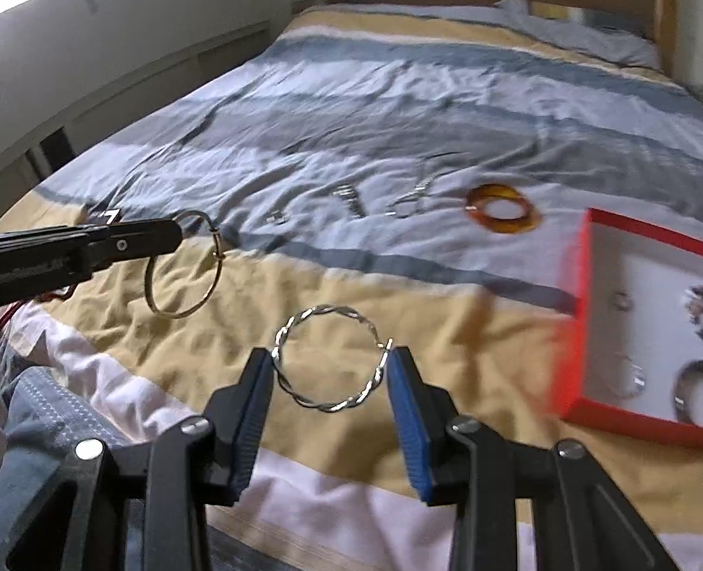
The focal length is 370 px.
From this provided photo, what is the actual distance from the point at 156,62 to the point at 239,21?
0.637m

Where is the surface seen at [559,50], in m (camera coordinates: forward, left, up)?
(1.002, -0.816, 0.873)

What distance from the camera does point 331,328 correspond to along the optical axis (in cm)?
28.2

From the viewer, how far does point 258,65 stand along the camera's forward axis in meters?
1.006

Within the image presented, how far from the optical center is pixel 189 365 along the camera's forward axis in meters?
0.265

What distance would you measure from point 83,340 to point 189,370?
0.468ft

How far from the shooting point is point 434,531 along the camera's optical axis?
0.575ft

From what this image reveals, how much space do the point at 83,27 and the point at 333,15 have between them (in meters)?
1.073

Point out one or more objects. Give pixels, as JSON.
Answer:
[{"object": "amber bangle", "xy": [502, 215]}, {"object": "red tray", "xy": [655, 327]}, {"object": "dark bangle", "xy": [700, 390]}, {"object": "gold bangle", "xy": [185, 271]}, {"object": "twisted silver bangle", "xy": [330, 366]}]

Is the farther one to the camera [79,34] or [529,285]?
[79,34]

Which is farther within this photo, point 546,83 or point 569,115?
point 546,83

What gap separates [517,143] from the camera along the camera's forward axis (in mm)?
470

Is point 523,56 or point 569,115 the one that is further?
point 523,56

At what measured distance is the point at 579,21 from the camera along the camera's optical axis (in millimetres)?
1039

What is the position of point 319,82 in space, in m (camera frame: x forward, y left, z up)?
(0.766, 0.071, 0.481)

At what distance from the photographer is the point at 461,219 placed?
36.0 cm

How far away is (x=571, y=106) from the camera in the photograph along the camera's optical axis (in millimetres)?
583

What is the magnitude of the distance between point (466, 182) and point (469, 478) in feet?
1.271
